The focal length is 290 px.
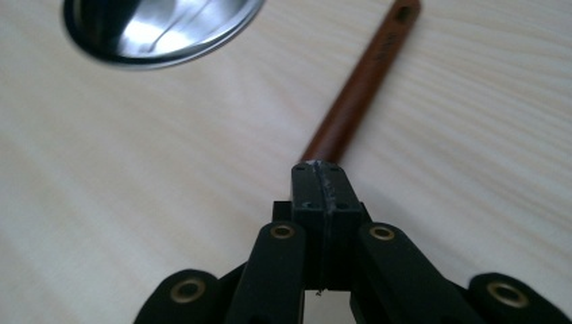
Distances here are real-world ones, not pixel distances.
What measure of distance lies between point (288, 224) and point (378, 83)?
11.9 cm

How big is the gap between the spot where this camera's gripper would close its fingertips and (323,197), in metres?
0.033

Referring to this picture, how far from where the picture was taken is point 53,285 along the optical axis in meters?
0.140

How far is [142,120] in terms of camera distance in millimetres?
171

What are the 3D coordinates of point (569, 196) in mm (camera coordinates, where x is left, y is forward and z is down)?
(-131, 134, 16)

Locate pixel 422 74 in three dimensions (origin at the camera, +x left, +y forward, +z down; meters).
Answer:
(-0.078, 0.166, -0.049)

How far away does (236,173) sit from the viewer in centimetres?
15.3

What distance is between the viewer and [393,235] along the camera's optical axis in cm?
6.8

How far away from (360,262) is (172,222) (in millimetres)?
110

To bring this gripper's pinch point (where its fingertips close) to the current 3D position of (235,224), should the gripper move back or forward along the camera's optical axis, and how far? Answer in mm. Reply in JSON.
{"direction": "forward", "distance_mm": 31}

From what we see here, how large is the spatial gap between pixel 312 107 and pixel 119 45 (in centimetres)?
13.7

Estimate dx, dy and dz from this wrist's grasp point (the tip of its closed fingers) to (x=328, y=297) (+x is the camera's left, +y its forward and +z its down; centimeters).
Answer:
(-0.9, 1.2, 5.1)

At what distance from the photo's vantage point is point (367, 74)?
0.528 feet

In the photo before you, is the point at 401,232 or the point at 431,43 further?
the point at 431,43

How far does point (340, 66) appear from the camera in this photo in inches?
6.82

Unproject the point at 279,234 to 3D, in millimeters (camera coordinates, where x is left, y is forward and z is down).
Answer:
(1, 72, 18)

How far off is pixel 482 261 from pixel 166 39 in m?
0.215

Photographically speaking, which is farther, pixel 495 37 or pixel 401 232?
pixel 495 37

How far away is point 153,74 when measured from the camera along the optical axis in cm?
18.3

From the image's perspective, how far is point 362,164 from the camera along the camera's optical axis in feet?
0.489

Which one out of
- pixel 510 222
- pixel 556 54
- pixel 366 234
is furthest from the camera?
pixel 556 54

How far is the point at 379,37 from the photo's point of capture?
0.171 m

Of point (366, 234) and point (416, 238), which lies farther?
point (416, 238)

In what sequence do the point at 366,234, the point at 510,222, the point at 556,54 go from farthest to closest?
the point at 556,54
the point at 510,222
the point at 366,234

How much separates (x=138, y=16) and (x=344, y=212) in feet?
0.676

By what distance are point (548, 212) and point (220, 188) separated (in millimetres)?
154

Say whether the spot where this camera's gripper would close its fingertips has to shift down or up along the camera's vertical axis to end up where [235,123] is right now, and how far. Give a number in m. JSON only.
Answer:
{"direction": "up", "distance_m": 0.028}
